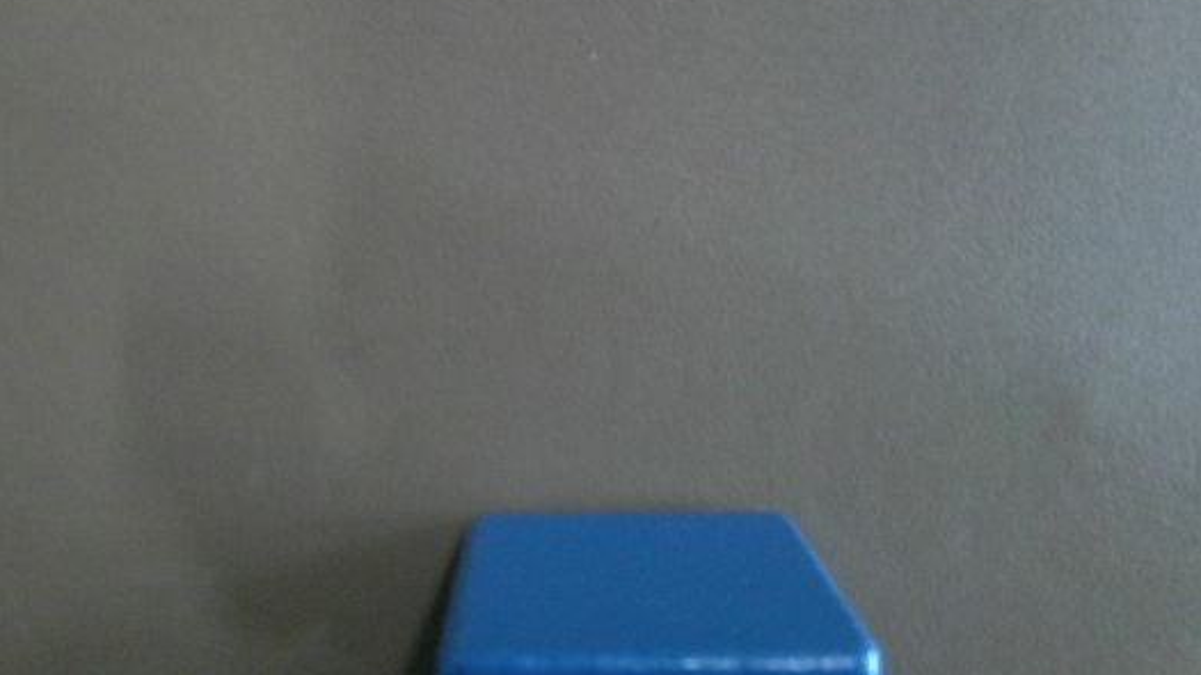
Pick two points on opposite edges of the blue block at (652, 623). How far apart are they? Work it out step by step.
True size ≈ 4.8 cm
Edge pixels: (447, 623), (859, 623)
Size in the image = 859 - 447 = 412 px
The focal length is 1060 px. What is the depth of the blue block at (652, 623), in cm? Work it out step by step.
Depth = focal length * true size / size in the image = 1060 * 4.8 / 412 = 12.3 cm
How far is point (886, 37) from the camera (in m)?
0.165
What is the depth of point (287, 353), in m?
0.161
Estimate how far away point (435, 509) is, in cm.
16.3
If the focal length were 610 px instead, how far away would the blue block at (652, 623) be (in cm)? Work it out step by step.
Depth = focal length * true size / size in the image = 610 * 4.8 / 412 = 7.1 cm
